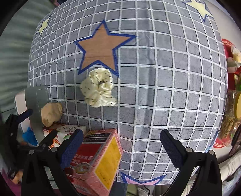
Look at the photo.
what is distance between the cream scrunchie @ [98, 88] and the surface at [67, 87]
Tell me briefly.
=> Looks like 4.8 in.
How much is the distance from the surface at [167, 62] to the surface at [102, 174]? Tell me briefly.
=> About 9.1 in apart.
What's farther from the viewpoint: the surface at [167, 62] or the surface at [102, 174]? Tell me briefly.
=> I'd go with the surface at [167, 62].
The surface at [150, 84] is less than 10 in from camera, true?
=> Yes
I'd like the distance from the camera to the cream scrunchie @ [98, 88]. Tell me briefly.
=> The cream scrunchie @ [98, 88] sits about 6.4 in away.
